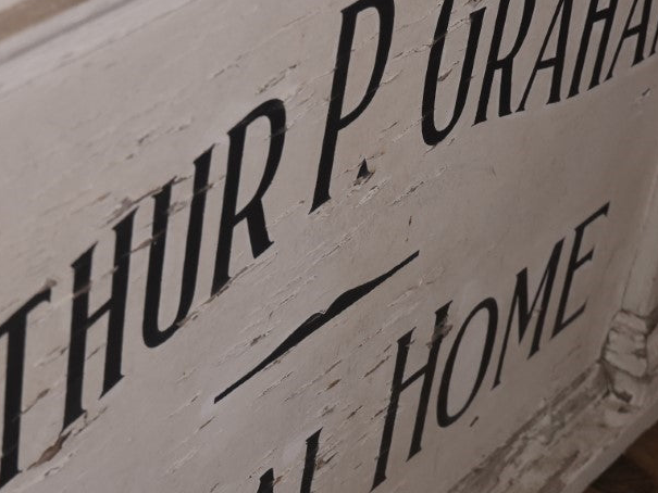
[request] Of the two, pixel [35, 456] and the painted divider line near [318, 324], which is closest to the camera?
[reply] Pixel [35, 456] is the nearer one.
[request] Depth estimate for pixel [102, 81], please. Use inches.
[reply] About 52.6in from the camera.
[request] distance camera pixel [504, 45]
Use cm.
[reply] I'd say 170.4cm.
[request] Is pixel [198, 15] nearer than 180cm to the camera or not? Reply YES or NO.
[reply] YES
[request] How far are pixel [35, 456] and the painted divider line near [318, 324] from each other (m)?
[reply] Somewhere around 0.291m.
